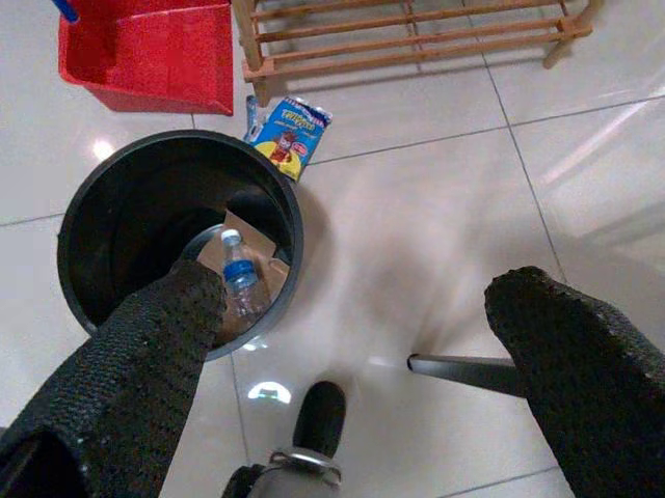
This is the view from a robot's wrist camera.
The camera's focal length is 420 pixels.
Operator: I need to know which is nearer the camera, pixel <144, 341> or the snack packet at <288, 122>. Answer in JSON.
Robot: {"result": "pixel <144, 341>"}
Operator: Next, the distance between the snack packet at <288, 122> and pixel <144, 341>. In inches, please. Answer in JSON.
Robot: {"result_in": 27.2}
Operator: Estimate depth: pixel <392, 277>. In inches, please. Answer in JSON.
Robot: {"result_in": 27.5}
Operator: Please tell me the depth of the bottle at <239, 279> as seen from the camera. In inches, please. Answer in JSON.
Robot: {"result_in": 25.3}
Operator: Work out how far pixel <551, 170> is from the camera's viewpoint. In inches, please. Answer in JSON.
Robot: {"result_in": 29.2}
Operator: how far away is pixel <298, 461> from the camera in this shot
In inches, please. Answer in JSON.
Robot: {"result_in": 13.7}
